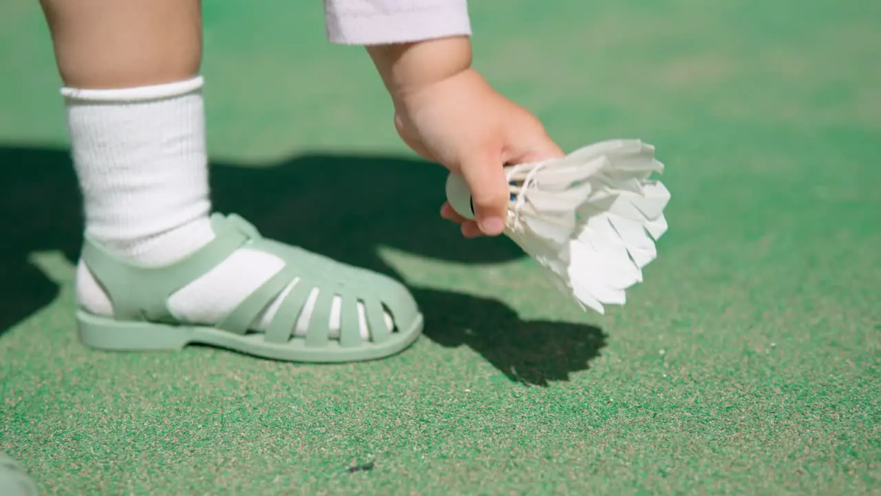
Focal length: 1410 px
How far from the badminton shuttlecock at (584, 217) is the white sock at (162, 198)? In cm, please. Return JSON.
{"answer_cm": 17.0}

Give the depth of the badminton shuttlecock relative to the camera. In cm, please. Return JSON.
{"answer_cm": 53.6}

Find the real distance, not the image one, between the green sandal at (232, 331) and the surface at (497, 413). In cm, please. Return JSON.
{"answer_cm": 12.4}

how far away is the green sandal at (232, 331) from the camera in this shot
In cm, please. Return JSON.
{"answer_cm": 58.2}

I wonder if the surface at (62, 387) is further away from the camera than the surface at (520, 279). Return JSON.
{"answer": false}

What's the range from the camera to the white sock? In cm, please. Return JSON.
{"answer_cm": 56.9}

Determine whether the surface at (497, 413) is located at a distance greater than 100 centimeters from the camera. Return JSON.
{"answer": false}

